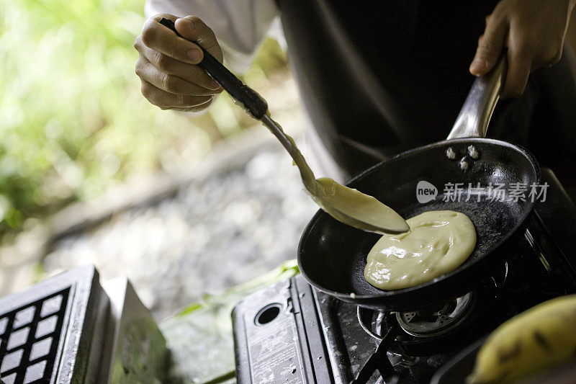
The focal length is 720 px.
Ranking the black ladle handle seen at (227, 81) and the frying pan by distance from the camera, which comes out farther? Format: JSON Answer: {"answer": "frying pan"}
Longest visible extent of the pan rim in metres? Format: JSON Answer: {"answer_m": 0.204}
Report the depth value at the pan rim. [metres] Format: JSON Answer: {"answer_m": 0.523}
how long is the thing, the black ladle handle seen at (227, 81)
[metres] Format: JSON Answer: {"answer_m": 0.117}
